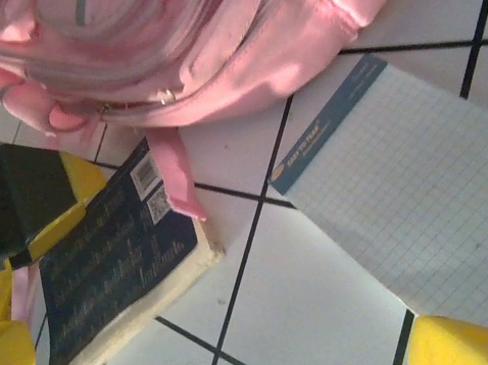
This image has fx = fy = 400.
(1) After a horizontal flip of this frame, like a selfie preview, where would the dark book appear: left or right? Answer in JSON.
Solution: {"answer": "right"}
(2) Which direction, left or right, do you sweep the dark book to get it closer to the gripper, as the camera sees it? Answer in JSON.
Solution: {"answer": "right"}
